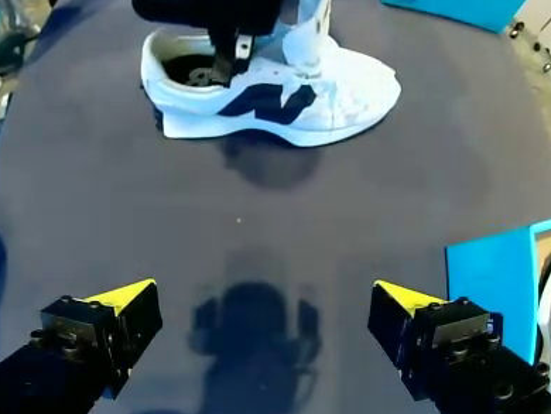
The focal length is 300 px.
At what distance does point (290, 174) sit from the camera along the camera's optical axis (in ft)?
1.08

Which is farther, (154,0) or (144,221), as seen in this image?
(144,221)

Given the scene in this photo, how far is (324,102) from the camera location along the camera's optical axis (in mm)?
290

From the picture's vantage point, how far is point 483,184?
0.34 meters

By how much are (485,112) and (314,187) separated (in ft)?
1.05

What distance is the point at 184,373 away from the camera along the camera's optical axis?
10.92 inches

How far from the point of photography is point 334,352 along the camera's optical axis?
29.2 cm

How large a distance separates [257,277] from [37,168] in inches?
12.96

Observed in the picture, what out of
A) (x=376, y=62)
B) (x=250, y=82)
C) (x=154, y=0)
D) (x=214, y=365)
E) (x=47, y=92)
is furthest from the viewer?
(x=47, y=92)

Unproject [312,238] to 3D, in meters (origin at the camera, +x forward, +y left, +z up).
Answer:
(0.317, -0.040, -0.034)

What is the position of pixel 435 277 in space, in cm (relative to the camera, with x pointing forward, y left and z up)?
(31.5, -19.2, -8.9)

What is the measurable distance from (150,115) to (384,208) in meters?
0.30

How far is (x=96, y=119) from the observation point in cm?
33.0

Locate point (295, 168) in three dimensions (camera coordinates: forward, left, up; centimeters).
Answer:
(33.2, -2.3, 4.3)

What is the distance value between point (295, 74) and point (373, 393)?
1.162 feet

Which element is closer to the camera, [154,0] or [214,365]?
[154,0]

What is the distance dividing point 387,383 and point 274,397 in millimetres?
130

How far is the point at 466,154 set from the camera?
35.2 centimetres

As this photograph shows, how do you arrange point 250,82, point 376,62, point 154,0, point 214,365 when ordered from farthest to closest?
1. point 376,62
2. point 214,365
3. point 250,82
4. point 154,0

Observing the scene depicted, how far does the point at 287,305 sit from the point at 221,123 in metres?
0.21

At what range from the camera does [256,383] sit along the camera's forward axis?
11.05 inches

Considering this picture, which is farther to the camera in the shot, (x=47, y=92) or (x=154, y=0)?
(x=47, y=92)

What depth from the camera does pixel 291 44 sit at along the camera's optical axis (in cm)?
20.9
